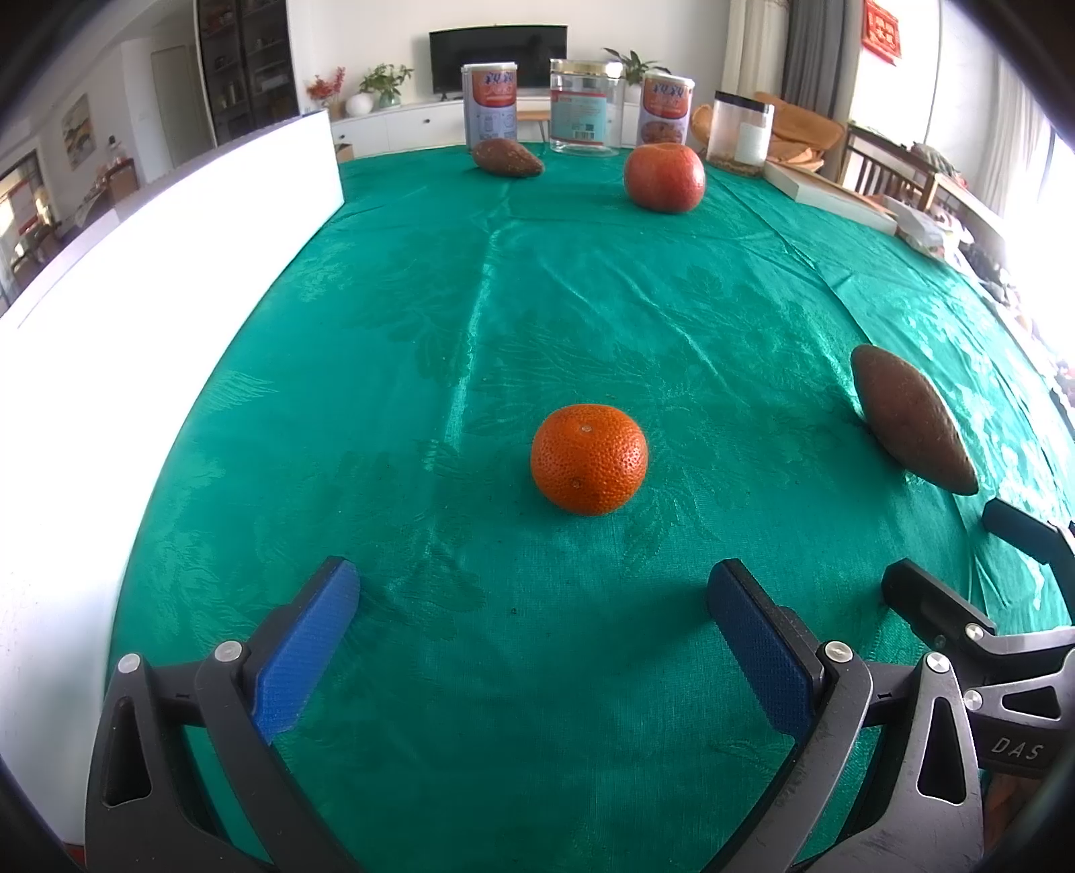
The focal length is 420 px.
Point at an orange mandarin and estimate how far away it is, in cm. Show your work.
Position in the image: (590, 459)
Opposite edges: (530, 453), (647, 466)
Apparent size = √((647 - 530)² + (466 - 453)²) = 118 px
Actual size ≈ 3.3 cm
Distance = focal length · actual size / apparent size = 420 · 3.3 / 118 = 11.7 cm
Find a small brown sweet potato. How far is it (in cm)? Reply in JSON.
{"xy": [505, 158], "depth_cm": 31.3}
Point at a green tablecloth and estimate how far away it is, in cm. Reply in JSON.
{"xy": [537, 302], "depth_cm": 19.4}
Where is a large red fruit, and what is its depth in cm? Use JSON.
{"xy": [664, 176], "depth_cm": 25.0}
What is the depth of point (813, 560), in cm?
11.2
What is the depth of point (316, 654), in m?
0.079
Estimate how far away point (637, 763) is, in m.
0.080
